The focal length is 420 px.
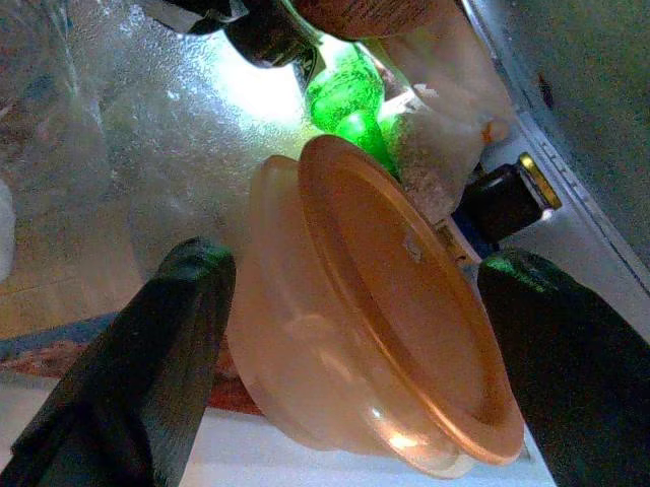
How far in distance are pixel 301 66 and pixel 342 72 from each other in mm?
36

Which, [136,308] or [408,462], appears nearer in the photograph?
[136,308]

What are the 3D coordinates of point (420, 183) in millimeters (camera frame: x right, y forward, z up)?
(73, 333, 48)

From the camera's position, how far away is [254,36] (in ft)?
0.928

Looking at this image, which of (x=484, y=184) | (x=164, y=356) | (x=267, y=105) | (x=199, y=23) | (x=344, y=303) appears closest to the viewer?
(x=164, y=356)

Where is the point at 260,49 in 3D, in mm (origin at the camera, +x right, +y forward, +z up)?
(-50, 291, 137)

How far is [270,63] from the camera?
30.4 centimetres

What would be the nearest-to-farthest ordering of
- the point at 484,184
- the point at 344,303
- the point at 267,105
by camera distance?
the point at 344,303, the point at 267,105, the point at 484,184

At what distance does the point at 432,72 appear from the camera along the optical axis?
12.30 inches

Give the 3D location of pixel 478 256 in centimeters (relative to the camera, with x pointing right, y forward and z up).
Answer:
(15.2, 42.3, -1.4)

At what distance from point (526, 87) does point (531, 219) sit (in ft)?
0.422

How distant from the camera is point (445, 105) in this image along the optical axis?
337 mm

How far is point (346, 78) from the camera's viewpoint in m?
0.325

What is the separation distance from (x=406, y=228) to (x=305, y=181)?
112mm

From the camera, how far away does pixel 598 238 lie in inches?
15.86

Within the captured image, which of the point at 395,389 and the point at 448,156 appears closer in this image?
the point at 395,389

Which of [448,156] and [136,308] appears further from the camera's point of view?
[448,156]

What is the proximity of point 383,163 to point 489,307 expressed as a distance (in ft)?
0.813

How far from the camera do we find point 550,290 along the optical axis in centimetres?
7.6

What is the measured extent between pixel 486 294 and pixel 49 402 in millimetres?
88

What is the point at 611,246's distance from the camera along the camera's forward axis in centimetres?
39.1

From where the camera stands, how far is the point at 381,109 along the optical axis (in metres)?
0.343

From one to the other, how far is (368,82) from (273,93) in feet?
0.253
